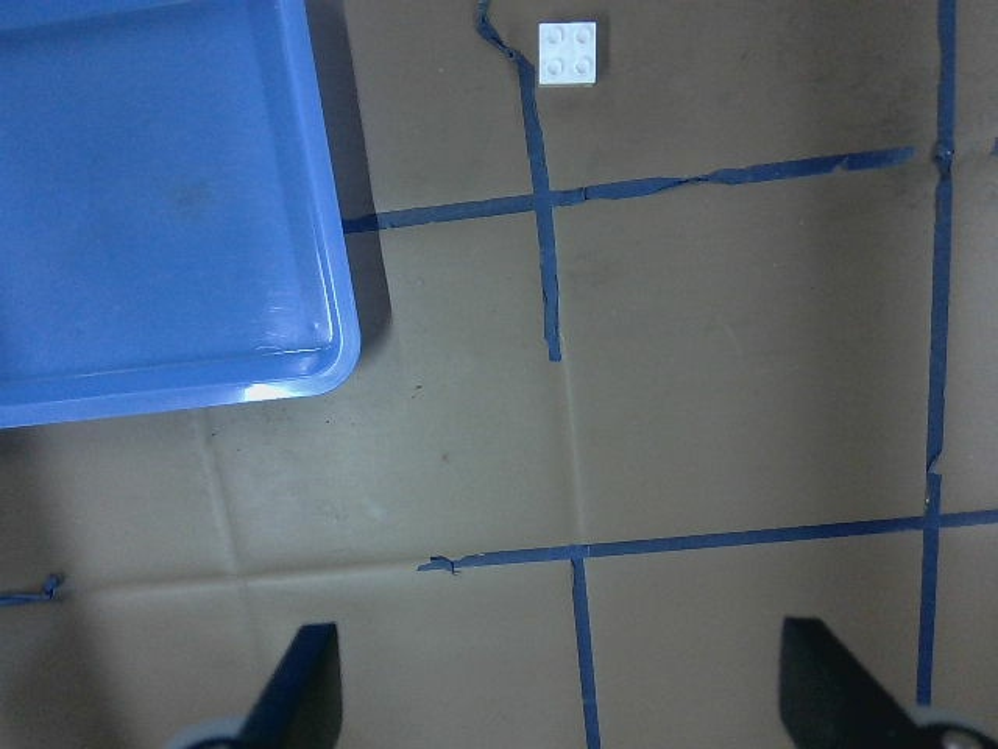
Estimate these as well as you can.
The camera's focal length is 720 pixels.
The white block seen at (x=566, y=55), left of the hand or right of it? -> right
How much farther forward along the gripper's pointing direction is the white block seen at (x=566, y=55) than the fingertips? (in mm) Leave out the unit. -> 265
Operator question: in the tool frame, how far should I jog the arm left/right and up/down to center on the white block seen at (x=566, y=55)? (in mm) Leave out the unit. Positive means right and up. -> [23, 214]
